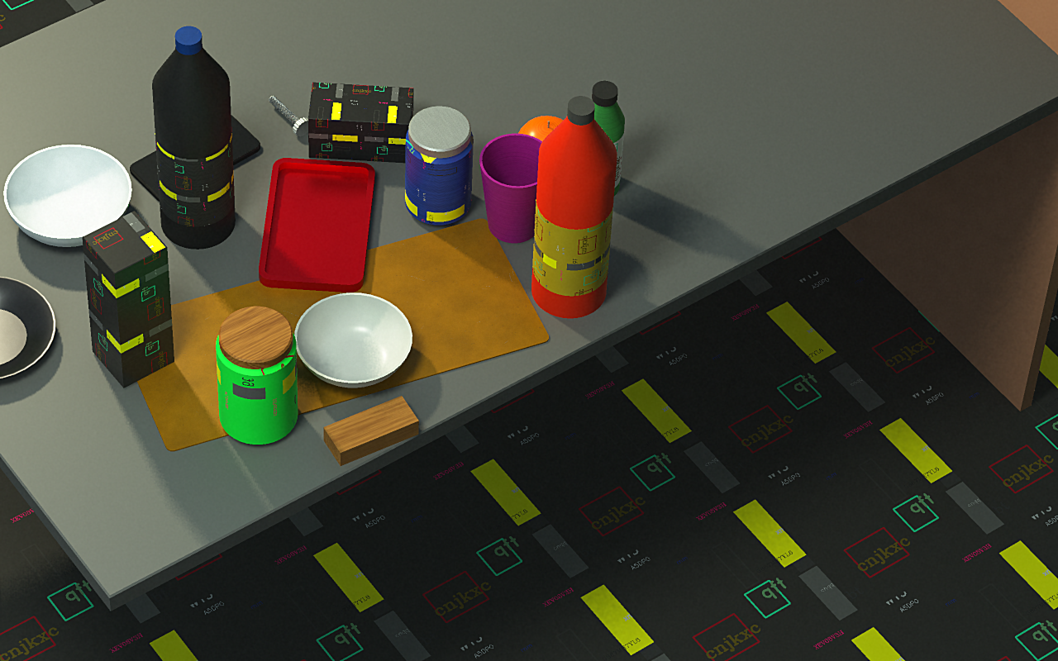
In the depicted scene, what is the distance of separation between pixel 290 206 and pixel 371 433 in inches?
14.70

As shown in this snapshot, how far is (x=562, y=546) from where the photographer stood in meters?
4.731

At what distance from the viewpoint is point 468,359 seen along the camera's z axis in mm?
4096

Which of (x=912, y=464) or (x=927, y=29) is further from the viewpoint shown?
(x=912, y=464)

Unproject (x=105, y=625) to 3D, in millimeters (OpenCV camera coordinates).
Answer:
(-549, 383, 4622)

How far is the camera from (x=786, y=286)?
198.47 inches

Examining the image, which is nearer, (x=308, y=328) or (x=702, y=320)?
(x=308, y=328)

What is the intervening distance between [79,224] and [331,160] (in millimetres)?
310

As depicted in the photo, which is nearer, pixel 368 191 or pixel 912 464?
pixel 368 191

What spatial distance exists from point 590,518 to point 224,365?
968 mm

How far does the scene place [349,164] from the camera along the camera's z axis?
426.8 cm

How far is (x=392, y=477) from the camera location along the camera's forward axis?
4.796 m

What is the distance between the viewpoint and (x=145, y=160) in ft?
14.011

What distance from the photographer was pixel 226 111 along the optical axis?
405.5 cm

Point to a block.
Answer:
[371, 430]

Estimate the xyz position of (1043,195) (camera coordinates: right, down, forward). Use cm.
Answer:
(66.7, -17.5, 462.1)

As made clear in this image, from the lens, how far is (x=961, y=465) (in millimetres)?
4844

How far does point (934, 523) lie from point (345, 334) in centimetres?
104.0
